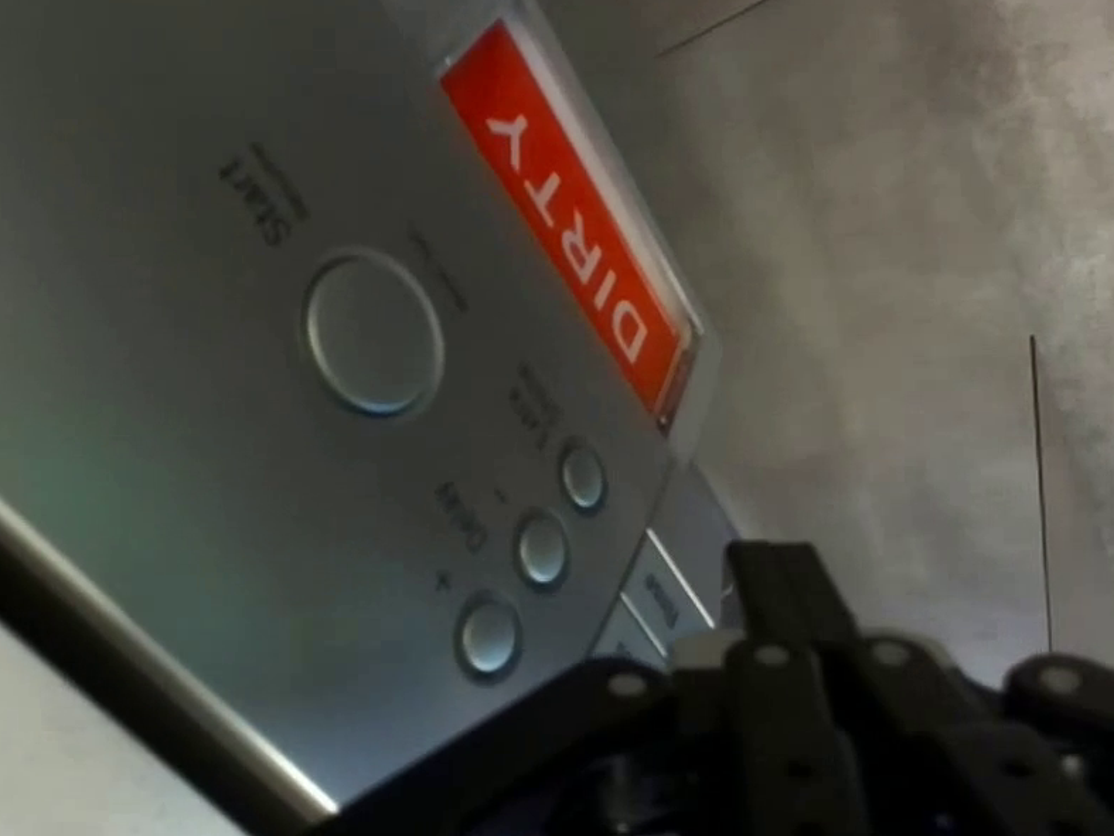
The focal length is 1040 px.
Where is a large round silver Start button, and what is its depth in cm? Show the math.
Pixel: (374, 335)
Opposite edges: (346, 252), (400, 414)
Size in the image = sqrt((400 - 346)^2 + (414 - 252)^2) = 171 px
True size ≈ 2.2 cm
Depth = focal length * true size / size in the image = 1040 * 2.2 / 171 = 13.4 cm
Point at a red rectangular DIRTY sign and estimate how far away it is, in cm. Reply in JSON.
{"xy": [568, 221], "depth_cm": 19.2}
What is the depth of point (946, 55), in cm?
73.1
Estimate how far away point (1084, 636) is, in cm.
108.5
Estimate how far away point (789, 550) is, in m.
0.163
